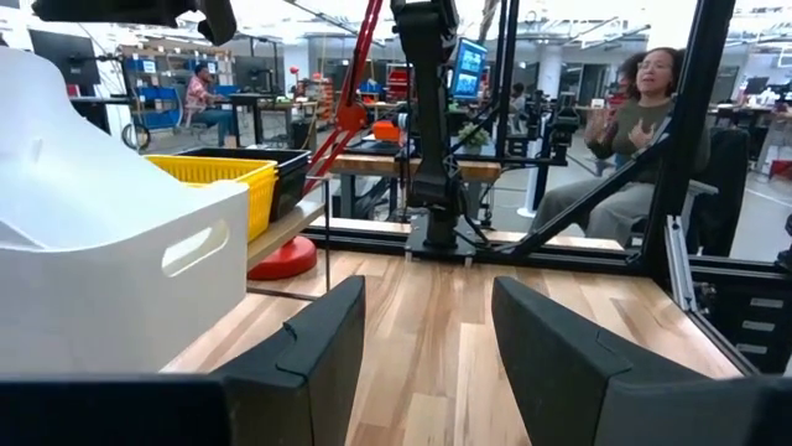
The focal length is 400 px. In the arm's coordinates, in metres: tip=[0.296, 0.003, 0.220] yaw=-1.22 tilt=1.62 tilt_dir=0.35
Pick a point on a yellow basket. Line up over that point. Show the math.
Yellow basket: at (199, 171)
Where the gripper would land: below the picture
Gap right in the picture ≈ -0.245 m
Gap up in the picture ≈ 0.370 m
Picture right, in the arm's axes = (cos(yaw), sin(yaw)) = (cos(-1.22), sin(-1.22)) = (0.344, -0.939)
Picture up, in the arm's axes = (-sin(yaw), cos(yaw)) = (0.939, 0.344)
Move = gap right × picture right + gap up × picture up = -0.245 × (0.344, -0.939) + 0.370 × (0.939, 0.344) = (0.263, 0.357) m
Target = tip + move = (0.296, 0.003) + (0.263, 0.357) = (0.559, 0.360) m
Length of the move = √(0.263² + 0.357²) = 0.443 m
Already lined up (within 0.02 m)? 0.443 ≥ 0.02, so no
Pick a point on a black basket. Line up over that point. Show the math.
Black basket: at (292, 159)
Where the gripper would land: below the picture
Gap right in the picture ≈ -0.137 m
Gap up in the picture ≈ 0.381 m
Picture right, in the arm's axes = (cos(yaw), sin(yaw)) = (cos(-1.22), sin(-1.22)) = (0.344, -0.939)
Picture up, in the arm's axes = (-sin(yaw), cos(yaw)) = (0.939, 0.344)
Move = gap right × picture right + gap up × picture up = -0.137 × (0.344, -0.939) + 0.381 × (0.939, 0.344) = (0.311, 0.260) m
Target = tip + move = (0.296, 0.003) + (0.311, 0.260) = (0.607, 0.263) m
Length of the move = √(0.311² + 0.260²) = 0.405 m
Already lined up (within 0.02 m)? 0.405 ≥ 0.02, so no
